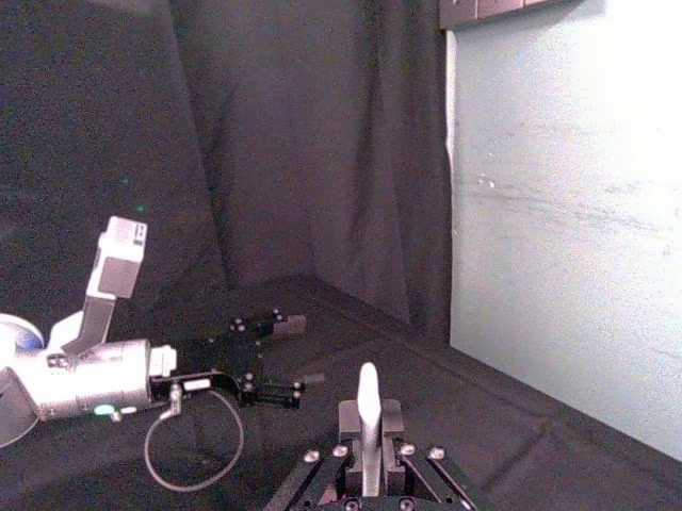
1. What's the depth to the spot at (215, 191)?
~80.3cm
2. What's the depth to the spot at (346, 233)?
~92.7cm
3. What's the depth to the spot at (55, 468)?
~43.5cm
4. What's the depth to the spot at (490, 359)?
~94.6cm
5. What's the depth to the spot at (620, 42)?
~60.6cm
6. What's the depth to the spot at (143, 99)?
~69.9cm
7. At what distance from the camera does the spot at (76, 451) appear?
~45.6cm
